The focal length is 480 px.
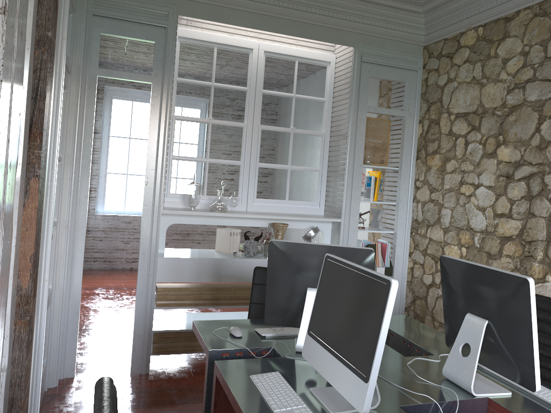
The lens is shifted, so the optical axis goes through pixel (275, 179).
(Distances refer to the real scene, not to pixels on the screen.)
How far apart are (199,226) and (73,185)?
13.7 ft

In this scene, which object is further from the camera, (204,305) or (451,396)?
(204,305)

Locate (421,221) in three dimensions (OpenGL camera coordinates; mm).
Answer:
(1261, -362, -4112)

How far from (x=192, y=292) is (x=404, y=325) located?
1.65 meters

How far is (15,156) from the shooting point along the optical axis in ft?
5.04

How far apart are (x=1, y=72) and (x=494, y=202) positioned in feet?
10.2

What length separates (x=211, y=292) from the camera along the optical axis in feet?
12.0

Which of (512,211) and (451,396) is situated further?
(512,211)

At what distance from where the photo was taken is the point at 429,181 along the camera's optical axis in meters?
4.04

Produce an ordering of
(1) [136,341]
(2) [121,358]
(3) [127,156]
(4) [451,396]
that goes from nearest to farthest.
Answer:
(4) [451,396] < (1) [136,341] < (2) [121,358] < (3) [127,156]

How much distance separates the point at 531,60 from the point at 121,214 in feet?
18.9

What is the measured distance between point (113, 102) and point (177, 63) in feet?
11.8

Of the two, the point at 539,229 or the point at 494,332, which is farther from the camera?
the point at 539,229

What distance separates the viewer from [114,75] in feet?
11.1

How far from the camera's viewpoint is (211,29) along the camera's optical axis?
4028 mm

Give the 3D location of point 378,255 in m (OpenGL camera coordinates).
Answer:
(0.91, -0.67, -4.21)

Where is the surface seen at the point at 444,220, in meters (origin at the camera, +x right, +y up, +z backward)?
(1.36, -0.32, -3.83)

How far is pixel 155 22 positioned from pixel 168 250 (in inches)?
69.5

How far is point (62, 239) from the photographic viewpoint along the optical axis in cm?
317

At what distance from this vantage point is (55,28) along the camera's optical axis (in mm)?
1914

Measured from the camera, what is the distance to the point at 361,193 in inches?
165

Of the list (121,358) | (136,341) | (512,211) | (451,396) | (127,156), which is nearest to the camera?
(451,396)

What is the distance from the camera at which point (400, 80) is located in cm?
417
